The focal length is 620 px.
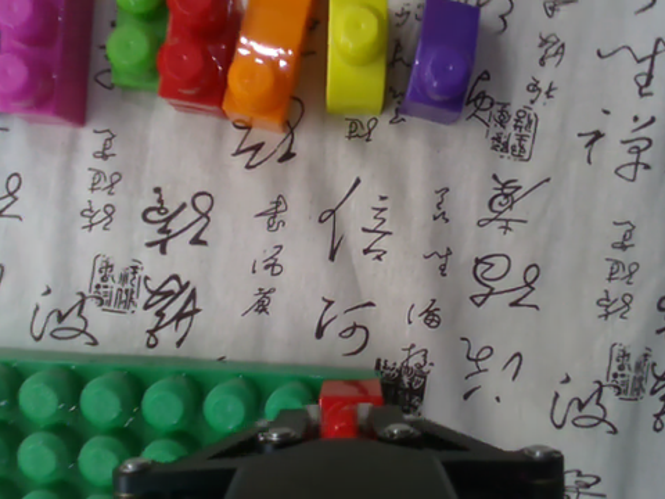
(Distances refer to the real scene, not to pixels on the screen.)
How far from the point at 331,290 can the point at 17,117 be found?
0.665 ft

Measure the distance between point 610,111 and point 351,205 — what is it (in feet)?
0.528

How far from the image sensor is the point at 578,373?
1.196ft

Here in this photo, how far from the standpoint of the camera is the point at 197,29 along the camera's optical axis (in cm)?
31.1

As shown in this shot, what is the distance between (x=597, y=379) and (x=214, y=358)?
0.224 metres

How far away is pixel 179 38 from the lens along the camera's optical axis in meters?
0.311

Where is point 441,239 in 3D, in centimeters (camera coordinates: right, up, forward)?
(6.3, 0.6, 36.2)

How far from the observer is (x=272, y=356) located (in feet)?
1.194

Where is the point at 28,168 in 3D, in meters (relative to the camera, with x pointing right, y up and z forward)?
(-0.172, 0.046, 0.360)

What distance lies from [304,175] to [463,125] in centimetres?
9.7

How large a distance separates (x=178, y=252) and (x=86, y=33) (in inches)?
5.16

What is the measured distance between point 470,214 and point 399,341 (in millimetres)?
85

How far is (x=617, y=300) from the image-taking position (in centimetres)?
36.4

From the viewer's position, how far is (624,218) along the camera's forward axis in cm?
36.3

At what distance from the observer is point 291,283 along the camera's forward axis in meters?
0.363

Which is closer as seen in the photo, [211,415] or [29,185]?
[211,415]

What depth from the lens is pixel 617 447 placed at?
365 mm

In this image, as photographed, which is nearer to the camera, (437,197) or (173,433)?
(173,433)

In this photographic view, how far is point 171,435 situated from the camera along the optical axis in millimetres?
338

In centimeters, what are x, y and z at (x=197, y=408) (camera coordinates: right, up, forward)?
(-7.2, -8.4, 33.7)

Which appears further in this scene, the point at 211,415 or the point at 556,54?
the point at 556,54
